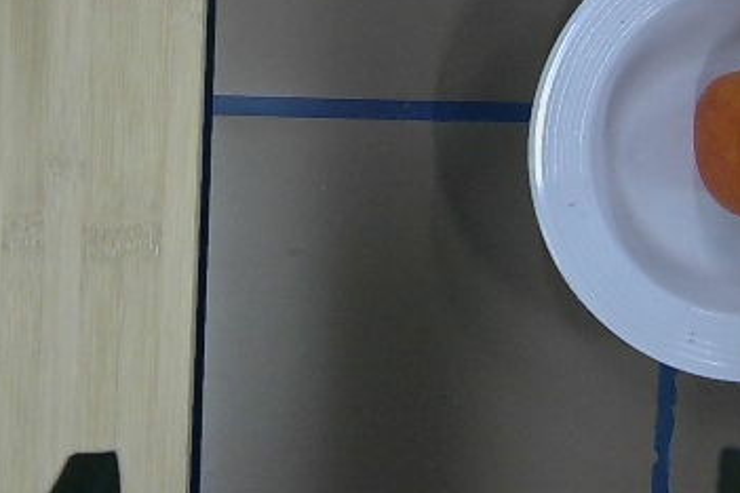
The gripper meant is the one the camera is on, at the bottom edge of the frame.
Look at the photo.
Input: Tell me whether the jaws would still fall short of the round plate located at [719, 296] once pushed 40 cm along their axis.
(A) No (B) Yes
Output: (A) No
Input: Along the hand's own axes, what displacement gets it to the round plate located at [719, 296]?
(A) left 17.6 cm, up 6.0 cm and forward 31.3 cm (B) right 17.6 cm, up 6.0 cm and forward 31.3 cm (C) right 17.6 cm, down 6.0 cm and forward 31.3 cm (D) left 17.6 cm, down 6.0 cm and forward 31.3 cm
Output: (C) right 17.6 cm, down 6.0 cm and forward 31.3 cm
